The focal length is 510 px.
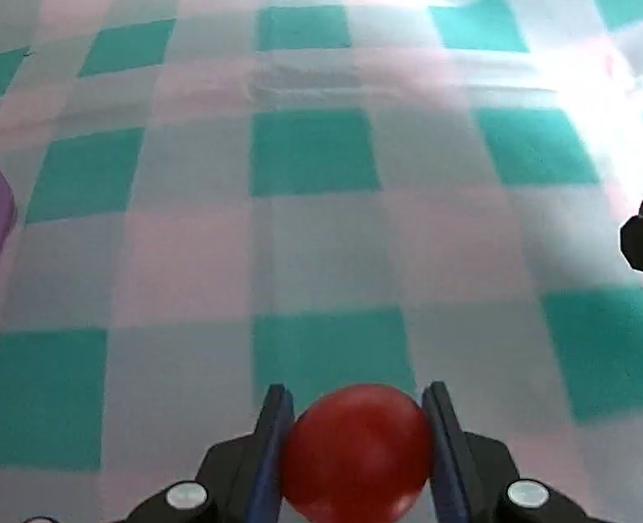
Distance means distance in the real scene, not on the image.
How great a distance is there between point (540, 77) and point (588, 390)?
0.189 metres

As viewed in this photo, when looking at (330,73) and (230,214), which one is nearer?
(230,214)

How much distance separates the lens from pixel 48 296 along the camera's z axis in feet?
0.636

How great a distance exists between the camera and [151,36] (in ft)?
0.963

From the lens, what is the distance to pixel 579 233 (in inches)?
8.19

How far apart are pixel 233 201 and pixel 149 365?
0.079 m

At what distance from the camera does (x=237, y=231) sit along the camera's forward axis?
0.210 metres

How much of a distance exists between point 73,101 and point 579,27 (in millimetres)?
311

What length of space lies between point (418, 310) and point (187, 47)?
213 mm

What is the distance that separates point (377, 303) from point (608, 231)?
0.117 meters

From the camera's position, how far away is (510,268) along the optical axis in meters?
0.199

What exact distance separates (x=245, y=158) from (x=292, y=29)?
0.114 m

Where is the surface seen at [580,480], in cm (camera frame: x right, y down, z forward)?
(9.1, 7.7, 15.1)

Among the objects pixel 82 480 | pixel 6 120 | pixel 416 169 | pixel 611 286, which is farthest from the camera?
pixel 6 120

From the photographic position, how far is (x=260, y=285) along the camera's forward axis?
0.643 feet

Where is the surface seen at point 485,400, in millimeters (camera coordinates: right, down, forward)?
(58, 49, 169)

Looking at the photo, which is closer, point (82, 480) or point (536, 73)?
point (82, 480)

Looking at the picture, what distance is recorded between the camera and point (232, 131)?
24.2cm

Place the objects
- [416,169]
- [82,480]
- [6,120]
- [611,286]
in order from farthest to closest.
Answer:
[6,120] > [416,169] > [611,286] > [82,480]

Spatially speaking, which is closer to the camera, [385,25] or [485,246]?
[485,246]

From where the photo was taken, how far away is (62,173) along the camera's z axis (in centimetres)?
23.1

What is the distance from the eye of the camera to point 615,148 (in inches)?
9.38

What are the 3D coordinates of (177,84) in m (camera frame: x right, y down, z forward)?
(-0.081, -0.098, 0.264)
